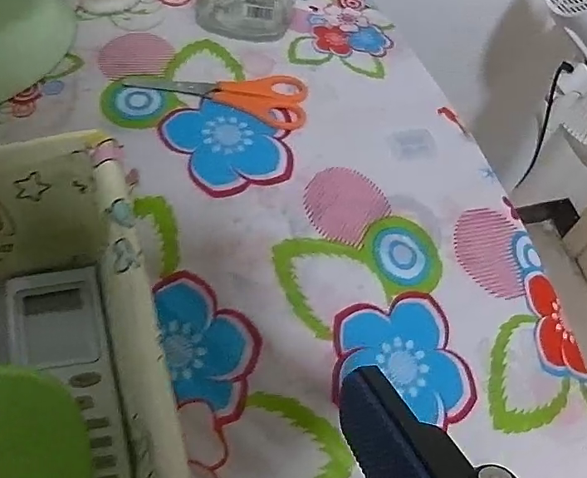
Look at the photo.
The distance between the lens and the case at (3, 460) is 0.138 metres.
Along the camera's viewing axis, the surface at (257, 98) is 0.335 metres out.
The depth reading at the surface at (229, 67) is 0.351 metres.
